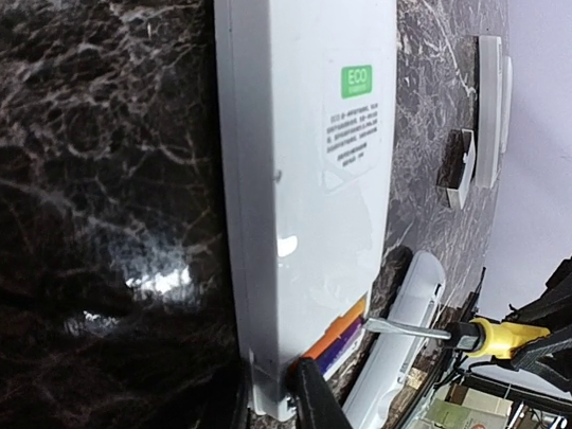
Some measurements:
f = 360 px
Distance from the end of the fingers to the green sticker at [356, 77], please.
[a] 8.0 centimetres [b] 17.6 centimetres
a

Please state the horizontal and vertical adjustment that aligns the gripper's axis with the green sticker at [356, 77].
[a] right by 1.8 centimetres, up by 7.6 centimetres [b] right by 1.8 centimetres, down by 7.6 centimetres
a

